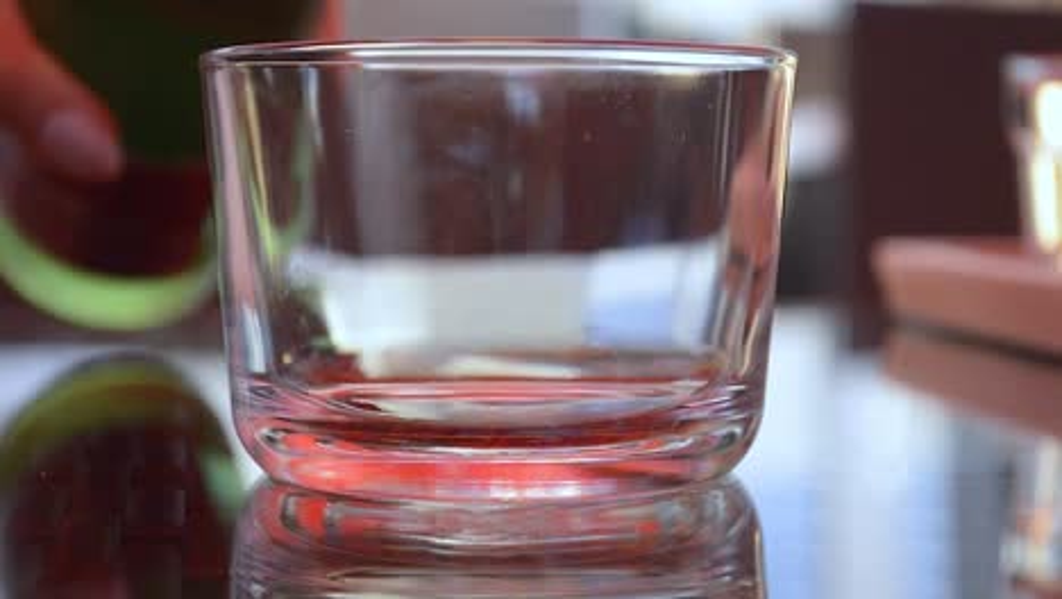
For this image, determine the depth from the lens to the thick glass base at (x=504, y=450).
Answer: around 13.0 inches
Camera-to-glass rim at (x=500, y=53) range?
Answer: around 13.5 inches
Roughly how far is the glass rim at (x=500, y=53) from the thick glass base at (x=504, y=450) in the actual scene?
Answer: around 2.2 inches
